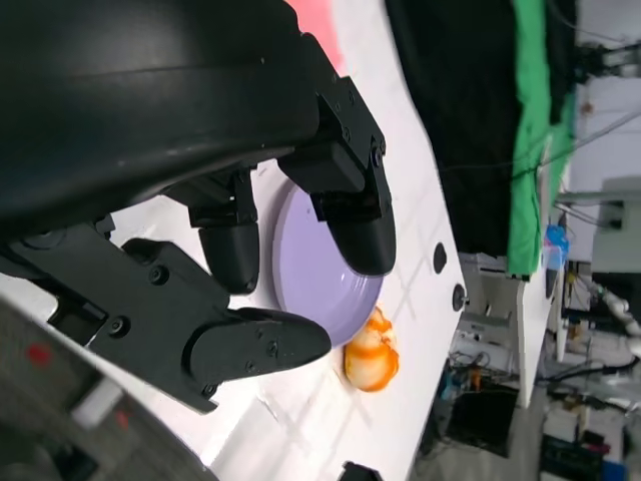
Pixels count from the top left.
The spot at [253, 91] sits 3.1 inches from the camera.
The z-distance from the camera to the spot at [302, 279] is 16.1 inches.
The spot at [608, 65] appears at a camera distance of 41.7 inches.
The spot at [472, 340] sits 100.8 inches from the camera.
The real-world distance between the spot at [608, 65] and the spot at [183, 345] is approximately 53.1 inches.
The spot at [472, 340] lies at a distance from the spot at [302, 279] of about 95.9 inches.
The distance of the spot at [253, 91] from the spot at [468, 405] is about 111.3 inches.
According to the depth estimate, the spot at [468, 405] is 99.3 inches from the camera.
